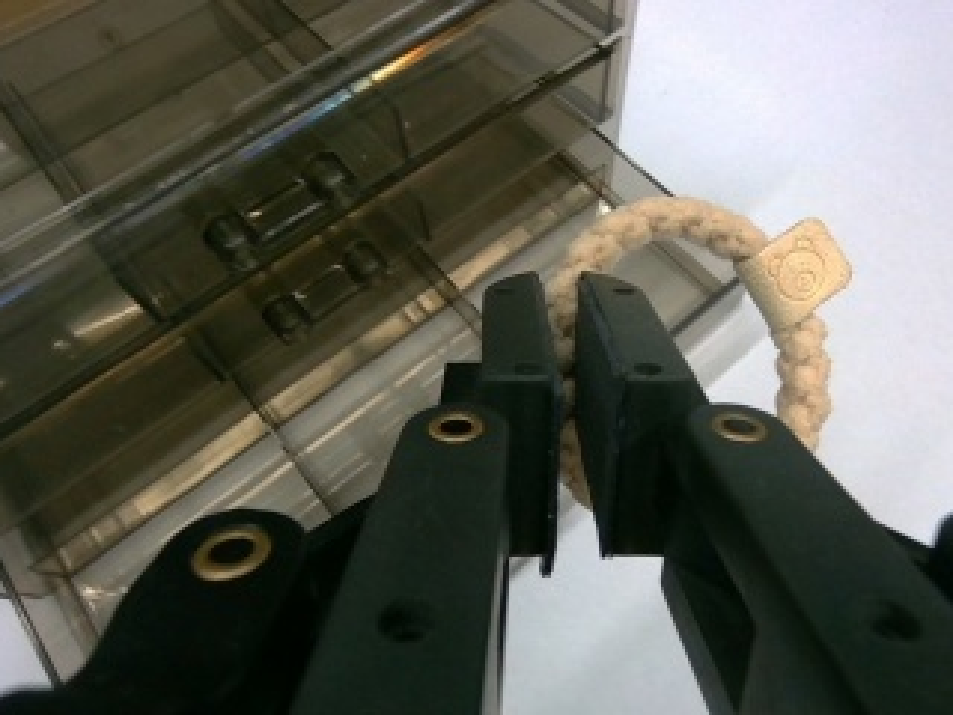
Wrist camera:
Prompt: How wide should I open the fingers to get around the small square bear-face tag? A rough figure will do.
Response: 15 millimeters

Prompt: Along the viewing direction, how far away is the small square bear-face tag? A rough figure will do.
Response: 105 millimeters

